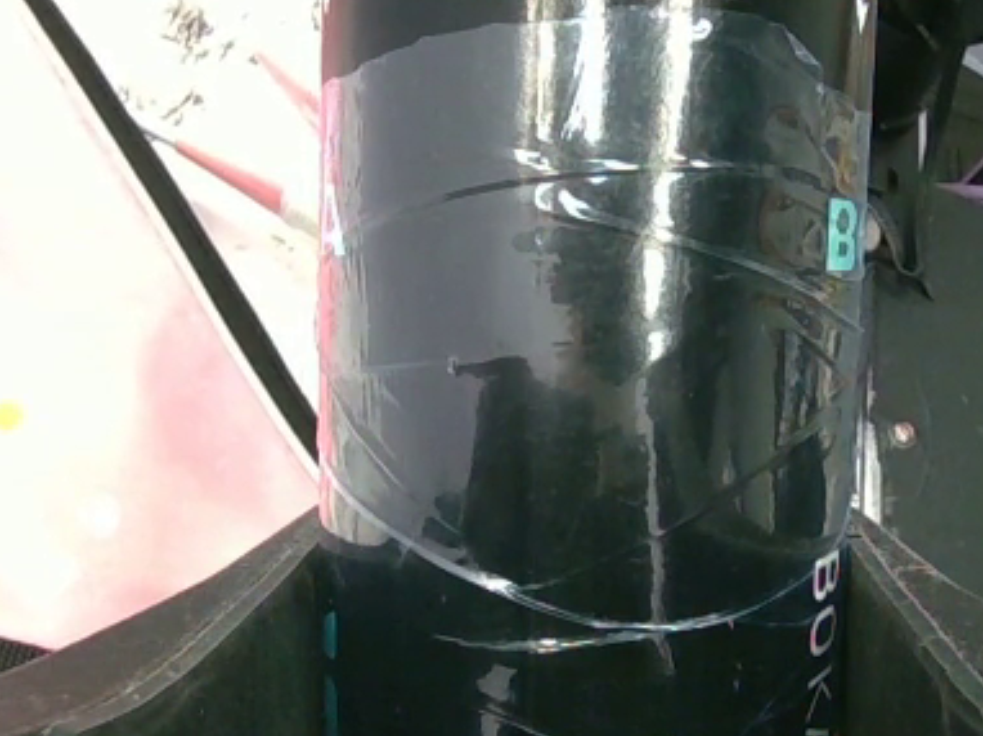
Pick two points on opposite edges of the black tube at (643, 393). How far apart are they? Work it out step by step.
Actual size ≈ 5.7 cm
Opposite edges: (325, 393), (855, 393)
Apparent size = 855 − 325 = 530 px
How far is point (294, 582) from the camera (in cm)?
11.7
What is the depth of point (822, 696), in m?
0.115
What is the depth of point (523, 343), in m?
0.095
